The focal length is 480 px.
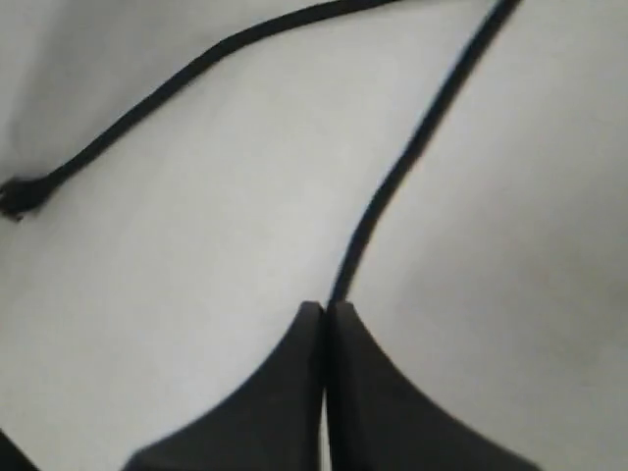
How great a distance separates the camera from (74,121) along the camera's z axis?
0.249 meters

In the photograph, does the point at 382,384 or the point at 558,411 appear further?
the point at 558,411

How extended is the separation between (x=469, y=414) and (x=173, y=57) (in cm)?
20.6

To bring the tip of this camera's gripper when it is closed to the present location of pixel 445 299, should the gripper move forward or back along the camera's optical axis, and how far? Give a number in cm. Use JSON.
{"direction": "forward", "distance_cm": 8.0}

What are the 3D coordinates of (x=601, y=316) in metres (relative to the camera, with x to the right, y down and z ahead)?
(0.107, 0.038, 0.182)

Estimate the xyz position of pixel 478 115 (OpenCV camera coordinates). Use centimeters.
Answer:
(6.5, -3.9, 19.1)

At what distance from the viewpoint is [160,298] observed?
242mm

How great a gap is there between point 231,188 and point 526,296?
0.134 metres

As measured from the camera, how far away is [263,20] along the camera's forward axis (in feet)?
0.703

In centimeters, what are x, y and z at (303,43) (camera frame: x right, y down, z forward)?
(-0.4, -7.5, 21.1)

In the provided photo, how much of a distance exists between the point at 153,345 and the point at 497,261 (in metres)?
0.169

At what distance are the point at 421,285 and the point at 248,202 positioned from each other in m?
0.086

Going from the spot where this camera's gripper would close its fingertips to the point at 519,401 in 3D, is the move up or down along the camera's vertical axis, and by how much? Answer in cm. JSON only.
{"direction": "down", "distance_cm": 4.0}

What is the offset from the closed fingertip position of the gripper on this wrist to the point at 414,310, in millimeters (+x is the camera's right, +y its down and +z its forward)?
(41, 7, 85)

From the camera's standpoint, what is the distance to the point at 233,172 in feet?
0.738

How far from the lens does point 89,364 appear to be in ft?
0.842

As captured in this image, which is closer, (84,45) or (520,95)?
(520,95)

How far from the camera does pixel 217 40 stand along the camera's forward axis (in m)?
0.222

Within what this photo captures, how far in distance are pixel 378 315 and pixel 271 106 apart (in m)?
0.104

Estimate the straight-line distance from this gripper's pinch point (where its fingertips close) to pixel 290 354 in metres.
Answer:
0.032

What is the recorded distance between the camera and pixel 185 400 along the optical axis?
0.792ft

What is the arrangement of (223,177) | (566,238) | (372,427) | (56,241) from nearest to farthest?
(372,427), (566,238), (223,177), (56,241)

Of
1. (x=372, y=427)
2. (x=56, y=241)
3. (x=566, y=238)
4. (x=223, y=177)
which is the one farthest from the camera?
(x=56, y=241)

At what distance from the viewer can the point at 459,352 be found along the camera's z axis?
20.0 cm

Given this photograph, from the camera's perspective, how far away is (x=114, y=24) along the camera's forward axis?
0.236 m

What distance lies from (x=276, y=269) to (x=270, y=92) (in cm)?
8.0

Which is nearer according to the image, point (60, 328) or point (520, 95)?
point (520, 95)
